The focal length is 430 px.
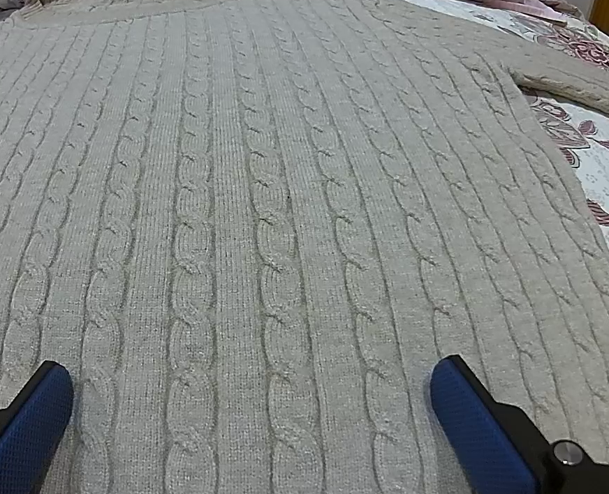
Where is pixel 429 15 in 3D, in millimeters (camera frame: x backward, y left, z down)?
(-304, -106, -187)

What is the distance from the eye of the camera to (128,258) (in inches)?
4.99

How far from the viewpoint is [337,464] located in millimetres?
94

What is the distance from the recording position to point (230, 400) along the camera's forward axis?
102 mm

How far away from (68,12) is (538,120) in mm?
368

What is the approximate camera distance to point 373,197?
0.506 ft

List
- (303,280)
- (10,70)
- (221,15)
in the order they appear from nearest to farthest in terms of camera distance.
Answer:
1. (303,280)
2. (10,70)
3. (221,15)

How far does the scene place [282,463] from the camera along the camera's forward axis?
3.67 inches

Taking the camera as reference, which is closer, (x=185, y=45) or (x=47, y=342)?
(x=47, y=342)

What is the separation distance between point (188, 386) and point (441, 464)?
0.224 feet

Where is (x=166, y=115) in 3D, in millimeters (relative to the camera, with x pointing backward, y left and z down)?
(-183, 62, -60)

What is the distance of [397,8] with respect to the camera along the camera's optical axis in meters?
0.308

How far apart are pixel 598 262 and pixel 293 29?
9.06 inches

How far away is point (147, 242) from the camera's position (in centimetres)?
13.2

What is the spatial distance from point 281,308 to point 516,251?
0.088 m

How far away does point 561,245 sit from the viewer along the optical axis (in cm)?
14.7

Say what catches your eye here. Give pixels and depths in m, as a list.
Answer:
- sweater (556, 266): 0.140 m
